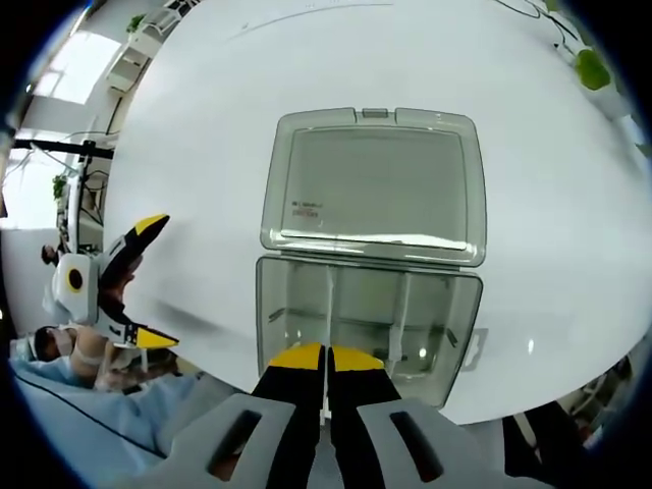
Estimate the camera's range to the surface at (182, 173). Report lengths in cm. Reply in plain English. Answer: 23.9 centimeters from the camera.
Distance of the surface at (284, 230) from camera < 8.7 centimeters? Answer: No
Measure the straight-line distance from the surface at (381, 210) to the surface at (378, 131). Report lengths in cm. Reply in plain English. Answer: Around 6.3 centimeters.
